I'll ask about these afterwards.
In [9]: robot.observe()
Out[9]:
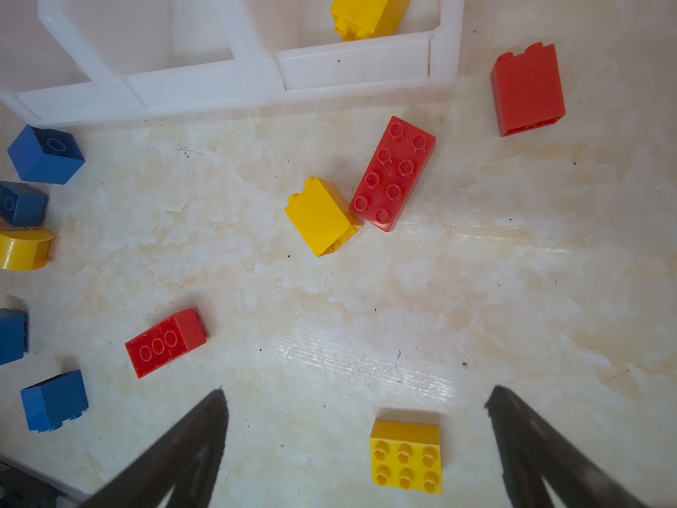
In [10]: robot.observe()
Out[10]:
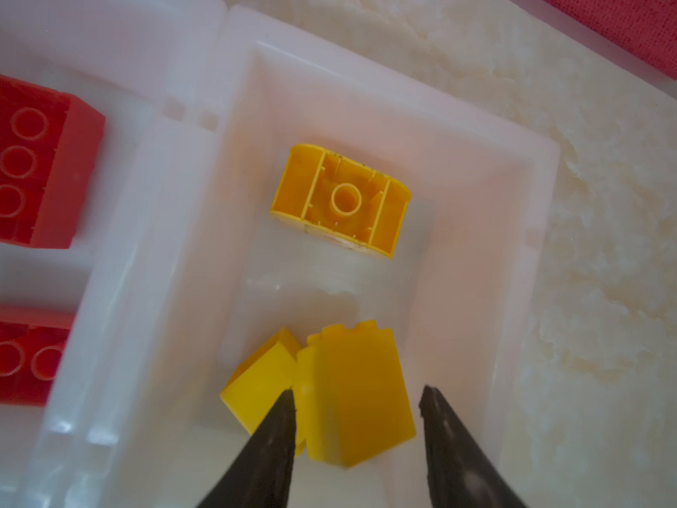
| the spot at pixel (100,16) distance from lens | 96 mm |
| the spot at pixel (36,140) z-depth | 131 mm |
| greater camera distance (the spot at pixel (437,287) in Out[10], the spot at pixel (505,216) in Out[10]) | the spot at pixel (437,287) in Out[10] |
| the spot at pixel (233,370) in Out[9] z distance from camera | 261 mm |
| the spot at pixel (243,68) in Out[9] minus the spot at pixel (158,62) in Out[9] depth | -58 mm |
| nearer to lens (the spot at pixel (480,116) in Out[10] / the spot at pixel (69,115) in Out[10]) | the spot at pixel (480,116) in Out[10] |
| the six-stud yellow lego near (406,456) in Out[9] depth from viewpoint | 195 mm |
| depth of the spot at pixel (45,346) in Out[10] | 130 mm |
